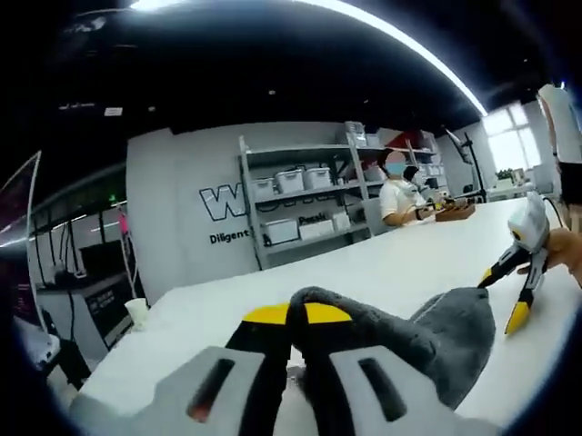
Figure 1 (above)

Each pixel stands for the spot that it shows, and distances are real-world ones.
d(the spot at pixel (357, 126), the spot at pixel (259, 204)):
196 cm
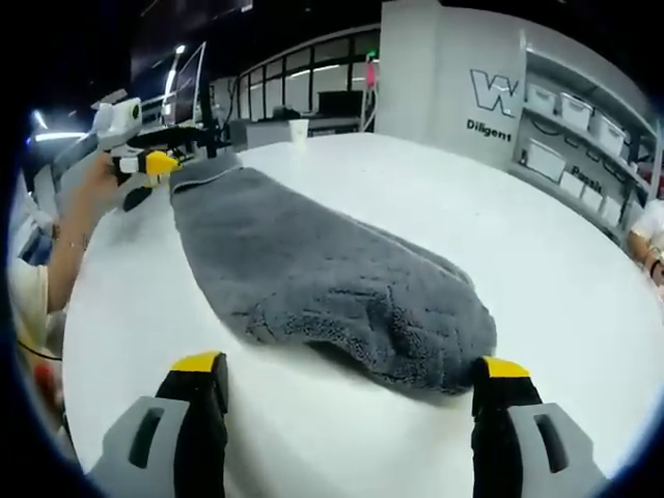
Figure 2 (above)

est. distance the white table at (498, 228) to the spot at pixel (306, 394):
32 cm
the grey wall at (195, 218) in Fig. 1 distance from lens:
231 cm
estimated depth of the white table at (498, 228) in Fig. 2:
27 cm
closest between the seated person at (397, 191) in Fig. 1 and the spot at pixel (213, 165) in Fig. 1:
The seated person at (397, 191) in Fig. 1
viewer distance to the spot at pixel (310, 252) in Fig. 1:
274 cm
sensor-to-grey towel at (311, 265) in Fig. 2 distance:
18 cm
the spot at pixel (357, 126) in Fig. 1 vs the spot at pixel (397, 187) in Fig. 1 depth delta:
127 cm
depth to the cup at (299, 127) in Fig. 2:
65 cm
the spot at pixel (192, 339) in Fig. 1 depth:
32 cm
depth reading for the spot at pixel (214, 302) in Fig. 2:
15 cm
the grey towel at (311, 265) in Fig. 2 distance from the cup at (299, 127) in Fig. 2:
68 cm
